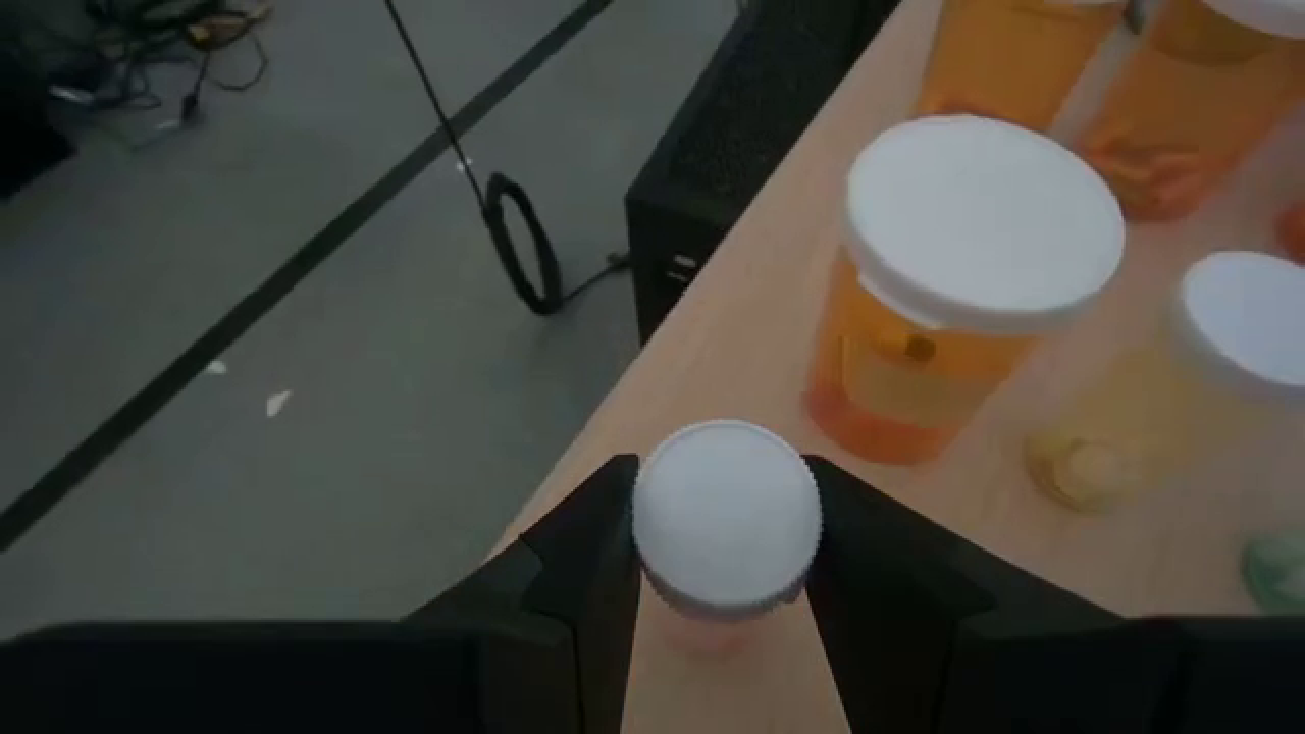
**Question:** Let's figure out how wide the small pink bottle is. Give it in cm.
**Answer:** About 2.7 centimetres across.

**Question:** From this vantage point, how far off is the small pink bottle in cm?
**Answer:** Maybe 8.6 centimetres.

